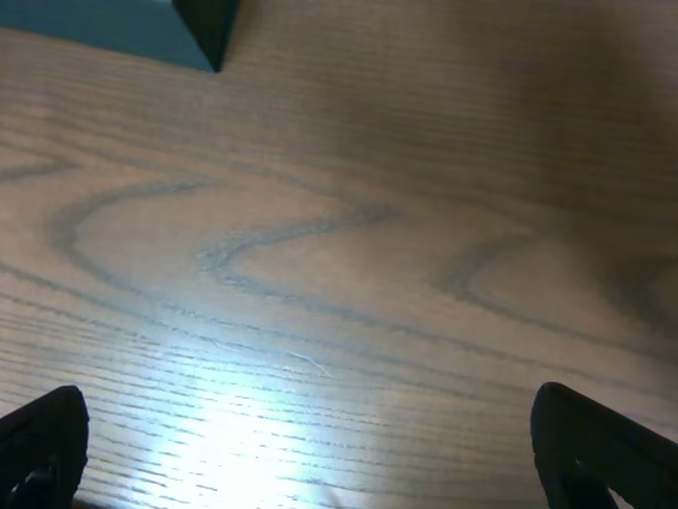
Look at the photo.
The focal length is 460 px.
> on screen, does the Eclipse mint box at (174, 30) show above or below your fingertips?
above
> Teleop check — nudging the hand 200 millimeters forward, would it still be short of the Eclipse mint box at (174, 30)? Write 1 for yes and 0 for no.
0
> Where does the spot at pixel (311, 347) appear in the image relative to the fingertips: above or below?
above
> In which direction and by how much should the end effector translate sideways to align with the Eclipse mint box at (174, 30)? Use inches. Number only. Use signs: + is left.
2.5
